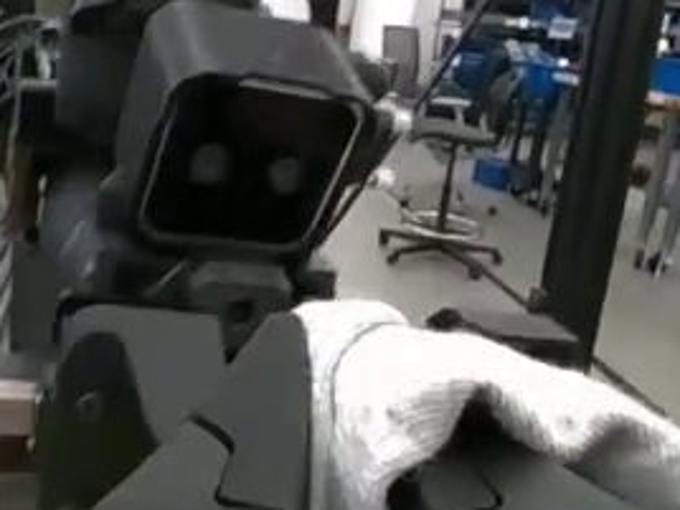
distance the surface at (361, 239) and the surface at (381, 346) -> ~189.9 inches
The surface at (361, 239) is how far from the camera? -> ~193.4 inches
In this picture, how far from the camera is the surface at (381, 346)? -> ~3.6 inches
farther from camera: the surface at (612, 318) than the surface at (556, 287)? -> Yes
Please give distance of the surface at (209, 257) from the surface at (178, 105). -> ~1.5 inches
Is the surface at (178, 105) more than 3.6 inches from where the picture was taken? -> Yes
